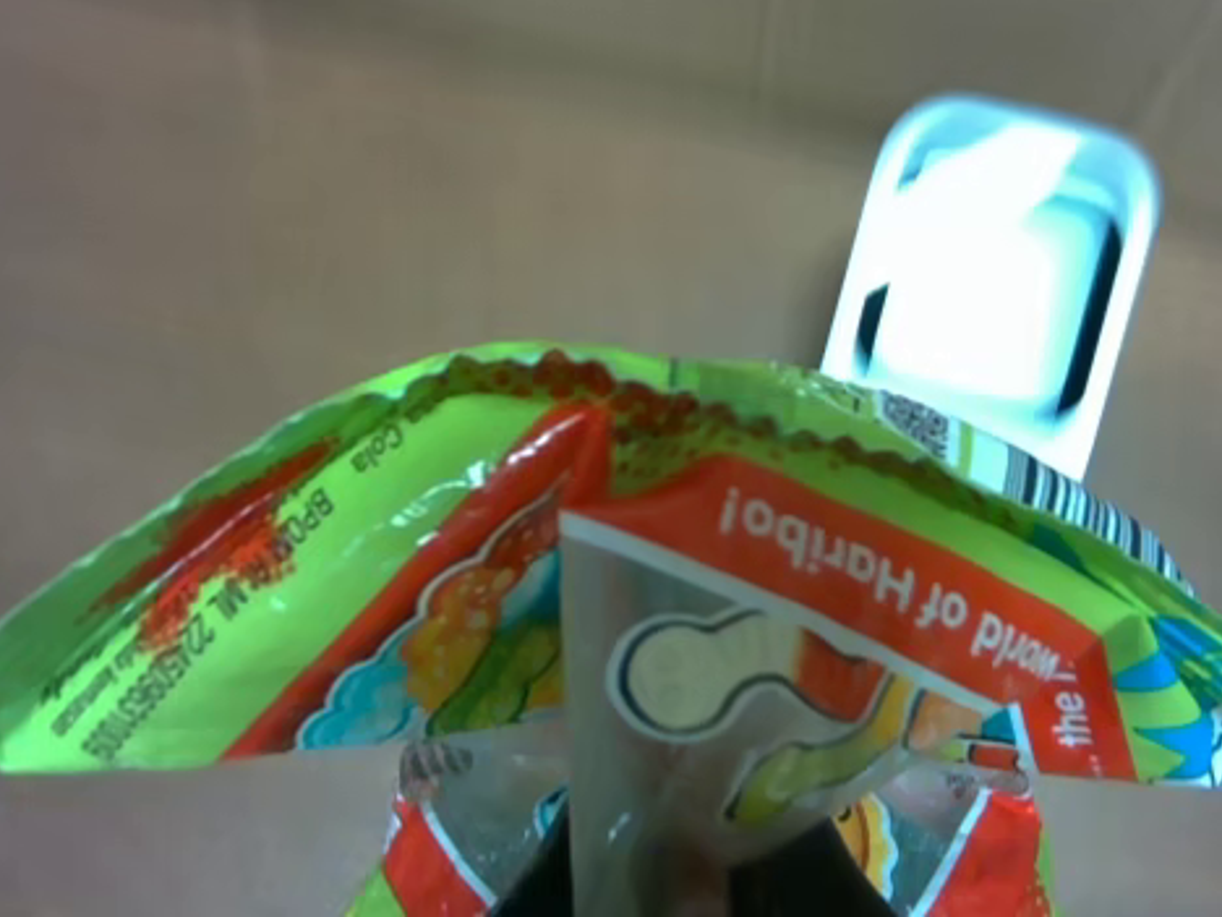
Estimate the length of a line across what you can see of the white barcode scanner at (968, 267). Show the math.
Real size ≈ 8.7 cm
Edge pixels: (857, 235), (1128, 314)
Size in pixels = √((1128 − 857)² + (314 − 235)²) = 282 px
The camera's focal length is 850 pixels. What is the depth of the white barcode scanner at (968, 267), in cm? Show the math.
Depth = focal length × real size / size in pixels = 850 × 8.7 / 282 = 26.2 cm
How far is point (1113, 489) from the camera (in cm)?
32.2
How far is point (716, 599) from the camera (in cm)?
7.1
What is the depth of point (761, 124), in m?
0.376
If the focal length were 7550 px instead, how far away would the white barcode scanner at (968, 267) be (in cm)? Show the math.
Depth = focal length × real size / size in pixels = 7550 × 8.7 / 282 = 232.9 cm
